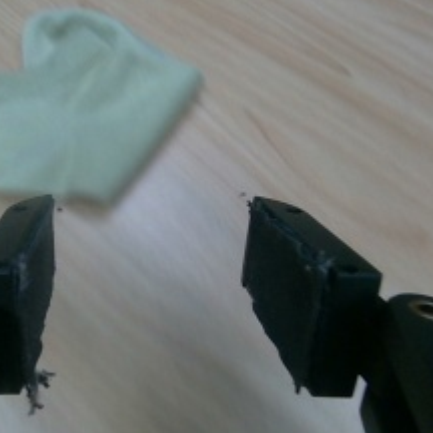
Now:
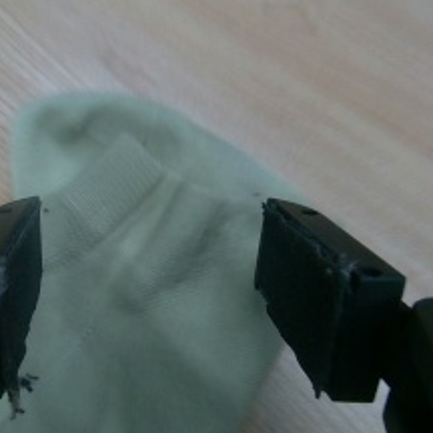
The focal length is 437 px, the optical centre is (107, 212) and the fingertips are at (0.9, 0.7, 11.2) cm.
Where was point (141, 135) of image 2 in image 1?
[97, 32]
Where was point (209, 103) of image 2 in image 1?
[140, 25]
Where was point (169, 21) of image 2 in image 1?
out of view
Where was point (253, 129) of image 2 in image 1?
[165, 39]
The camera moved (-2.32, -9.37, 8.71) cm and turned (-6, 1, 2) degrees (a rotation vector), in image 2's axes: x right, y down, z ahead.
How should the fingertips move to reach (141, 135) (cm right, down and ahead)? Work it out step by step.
Same point in image 1: (97, 32)
Lens distortion: small
Without the rotation = (97, 32) rotated by (6, -1, -2) degrees = (81, -24)
Parallax in y = -24 - 135 = -159 px
Pixels from centre = -24 - 212 = -236 px
Depth = (focal length * move down - pixels from centre * move ahead) / parallax = (437 * (-9.37) - (-236) * 8.71) / (-159) = (-4094.69 - (-2055.56)) / (-159) = -2039.13 / (-159) = 12.8 cm
Right of the camera = (x - centre x) * depth / focal length = (141 - 107) * 12.8 / 437 = 1.0 cm
Down from the camera = (y - centre y) * depth / focal length = (135 - 212) * 12.8 / 437 = -2.3 cm
From the fingertips = (right, down, depth) - fingertips = (1.0, -2.3, 12.8) - (0.9, 0.7, 11.2) = (0.1, -3.0, 1.6) cm
Would closing now pinch that exact spot? no
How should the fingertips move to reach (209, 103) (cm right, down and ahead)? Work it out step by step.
Same point in image 1: (140, 25)
Lens distortion: small
Without the rotation = (140, 25) rotated by (6, -1, -2) degrees = (126, -33)
Parallax in y = -33 - 103 = -136 px
Pixels from centre = -33 - 212 = -245 px
Depth = (focal length * move down - pixels from centre * move ahead) / parallax = (437 * (-9.37) - (-245) * 8.71) / (-136) = (-4094.69 - (-2133.95)) / (-136) = -1960.74 / (-136) = 14.4 cm
Right of the camera = (x - centre x) * depth / focal length = (209 - 107) * 14.4 / 437 = 3.4 cm
Down from the camera = (y - centre y) * depth / focal length = (103 - 212) * 14.4 / 437 = -3.6 cm
From the fingertips = (right, down, depth) - fingertips = (3.4, -3.6, 14.4) - (0.9, 0.7, 11.2) = (2.5, -4.3, 3.2) cm
Would closing now pinch that exact spot? no
